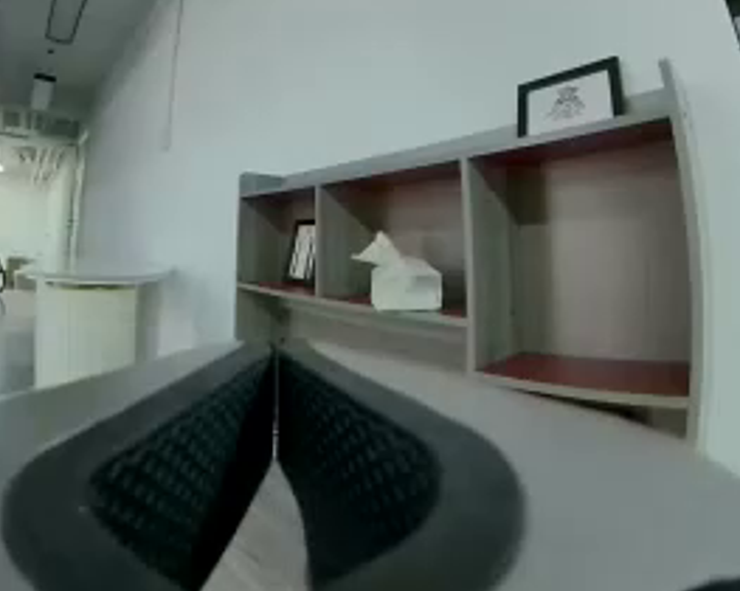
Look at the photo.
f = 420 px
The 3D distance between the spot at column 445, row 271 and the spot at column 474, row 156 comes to twenty-five centimetres.
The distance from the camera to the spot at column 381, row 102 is seventy-nine centimetres.
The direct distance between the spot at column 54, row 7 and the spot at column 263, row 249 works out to two hundred thirty centimetres.
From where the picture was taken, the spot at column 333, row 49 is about eighty-eight centimetres away.
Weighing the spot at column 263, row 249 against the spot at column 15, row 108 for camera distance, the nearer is the spot at column 263, row 249.
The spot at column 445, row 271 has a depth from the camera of seventy-three centimetres.
